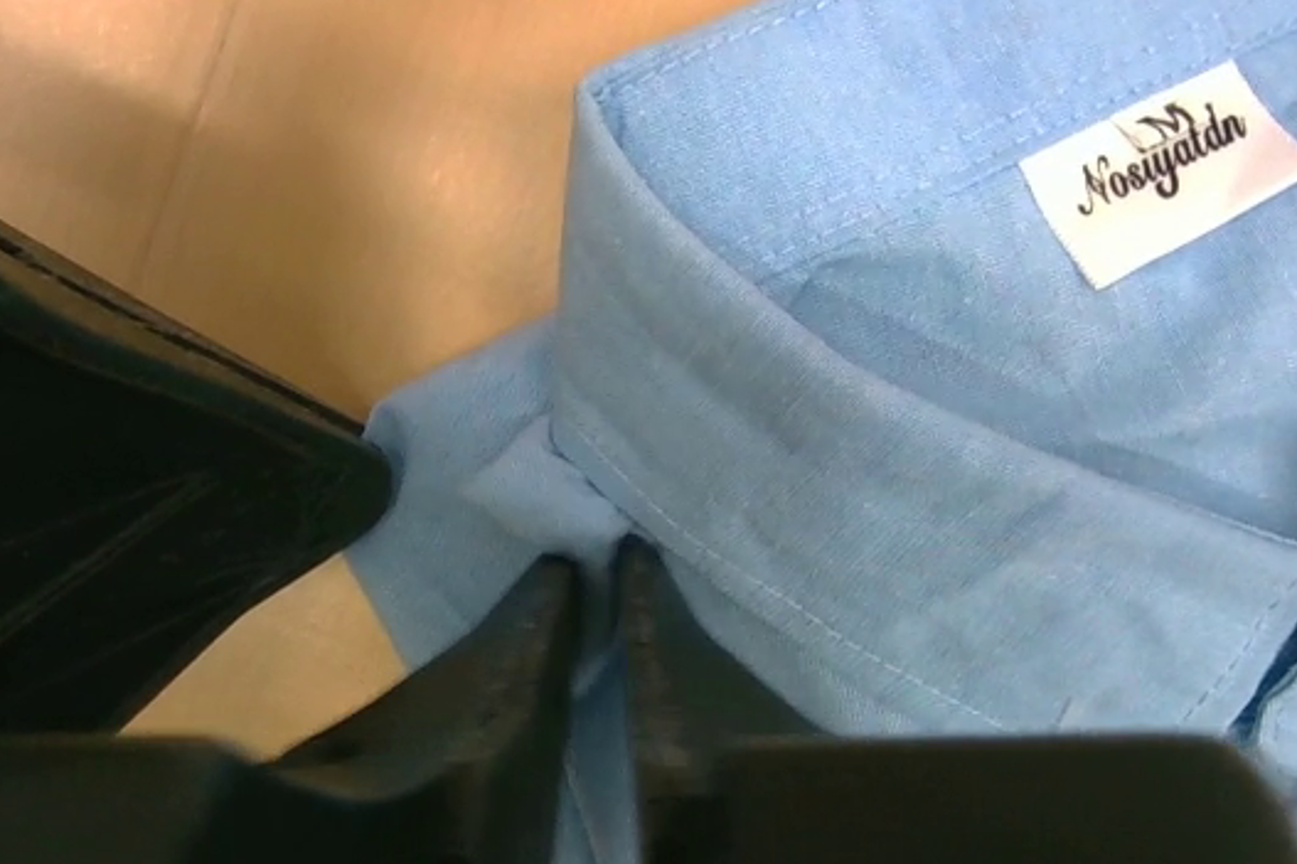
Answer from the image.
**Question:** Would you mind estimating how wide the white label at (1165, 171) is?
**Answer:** 0.019 m

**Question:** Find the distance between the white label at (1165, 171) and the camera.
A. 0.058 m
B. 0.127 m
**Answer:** B

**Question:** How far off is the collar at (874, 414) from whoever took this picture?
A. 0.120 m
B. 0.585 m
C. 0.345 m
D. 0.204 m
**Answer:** A

